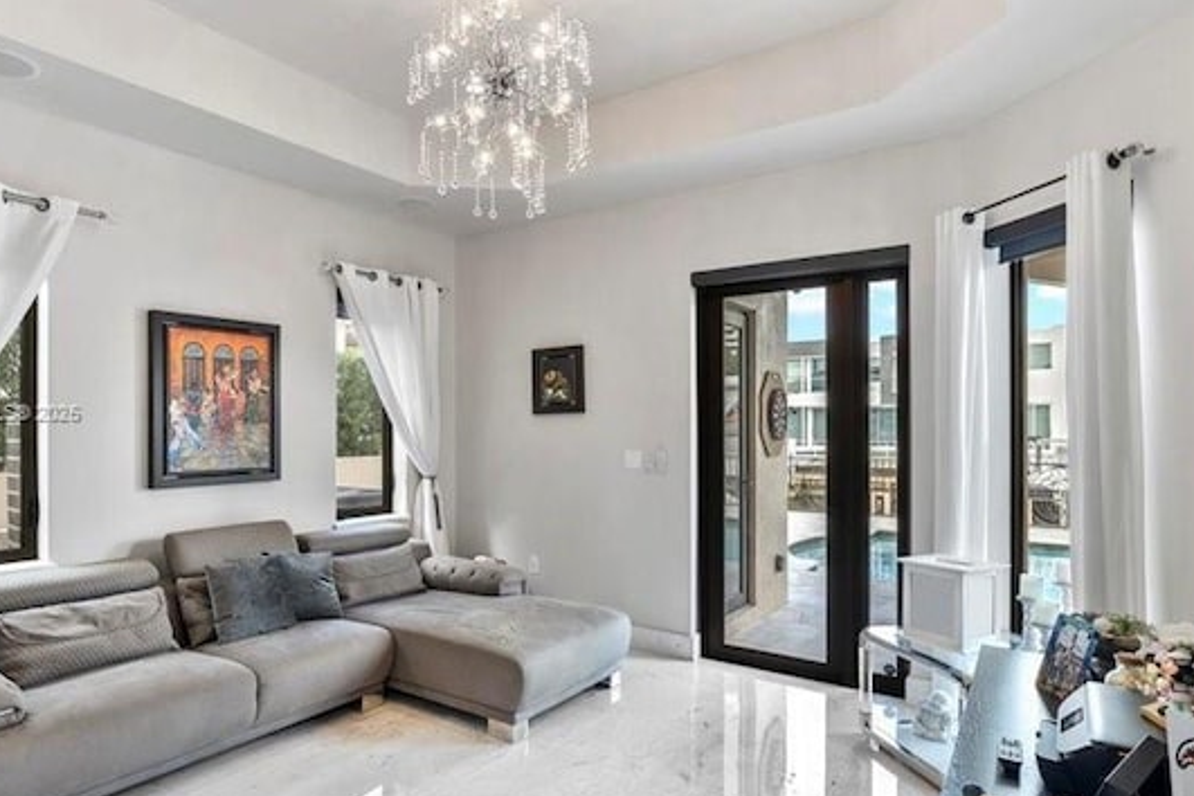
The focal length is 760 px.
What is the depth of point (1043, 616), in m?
2.80
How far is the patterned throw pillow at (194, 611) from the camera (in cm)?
362.1
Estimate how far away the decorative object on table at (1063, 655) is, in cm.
202.7
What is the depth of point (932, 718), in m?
3.31
